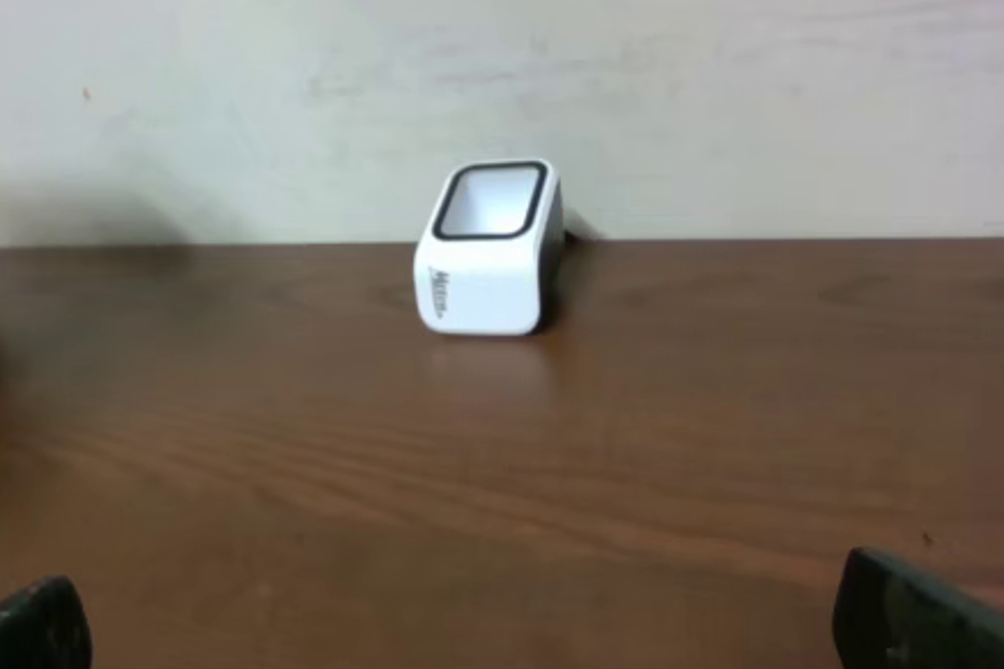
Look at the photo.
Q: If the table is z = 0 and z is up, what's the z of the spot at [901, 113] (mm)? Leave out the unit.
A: 88
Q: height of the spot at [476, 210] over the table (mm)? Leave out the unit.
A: 73
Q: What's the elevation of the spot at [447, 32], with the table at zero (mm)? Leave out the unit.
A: 174
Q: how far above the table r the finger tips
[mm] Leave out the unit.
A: 171
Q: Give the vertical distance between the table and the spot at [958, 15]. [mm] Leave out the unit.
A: 146
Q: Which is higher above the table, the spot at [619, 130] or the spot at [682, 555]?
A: spot at [619, 130]
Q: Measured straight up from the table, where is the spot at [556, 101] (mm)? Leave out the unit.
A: 114
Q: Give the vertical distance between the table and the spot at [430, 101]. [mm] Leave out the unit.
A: 123
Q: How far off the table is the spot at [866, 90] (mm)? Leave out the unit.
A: 105
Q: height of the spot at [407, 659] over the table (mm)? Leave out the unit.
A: 0
